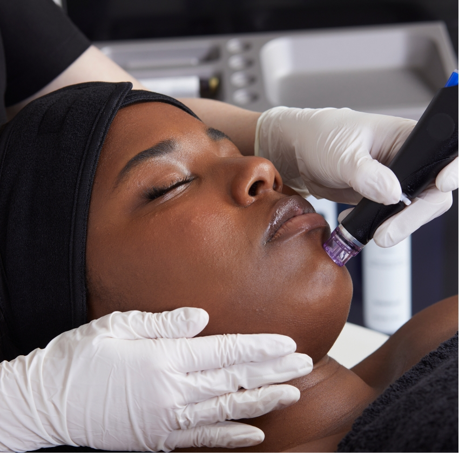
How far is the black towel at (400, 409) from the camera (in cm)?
67.1
